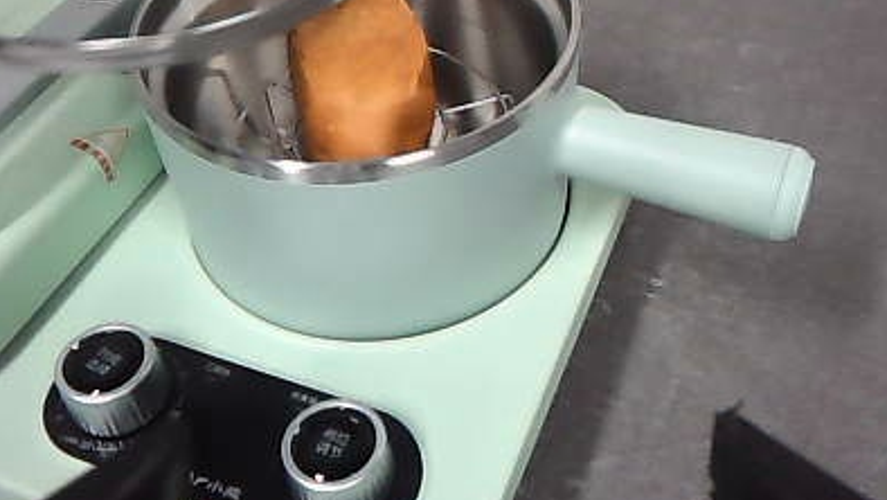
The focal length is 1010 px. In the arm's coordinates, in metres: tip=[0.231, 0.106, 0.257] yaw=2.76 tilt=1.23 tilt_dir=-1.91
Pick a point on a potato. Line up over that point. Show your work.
Potato: at (363, 70)
Going straight down, the gripper lands: below the image
Offset right in the image ≈ -0.039 m
Offset up in the image ≈ 0.216 m
Image right, in the arm's axes = (cos(yaw), sin(yaw)) = (cos(2.76), sin(2.76)) = (-0.928, 0.372)
Image up, in the arm's axes = (-sin(yaw), cos(yaw)) = (-0.372, -0.928)
Move = offset right × image right + offset up × image up = -0.039 × (-0.928, 0.372) + 0.216 × (-0.372, -0.928) = (-0.044, -0.215) m
New position = tip + move = (0.231, 0.106) + (-0.044, -0.215) = (0.187, -0.109) m
Length of the move = √((-0.044)² + (-0.215)²) = 0.219 m
Lined up before the move (within 0.02 m)? 0.219 ≥ 0.02, so no
